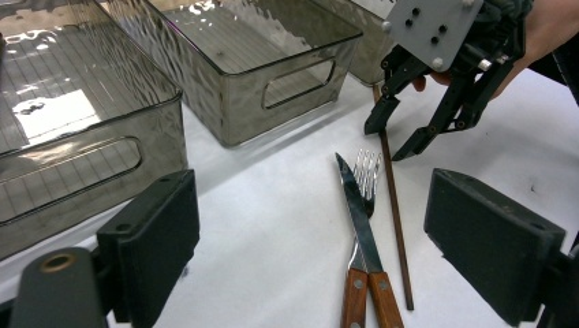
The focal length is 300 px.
In three-dimensional space, how far apart are the point at 290,157 and the wooden-handled steel fork at 365,179? Measure in mm. 69 millimetres
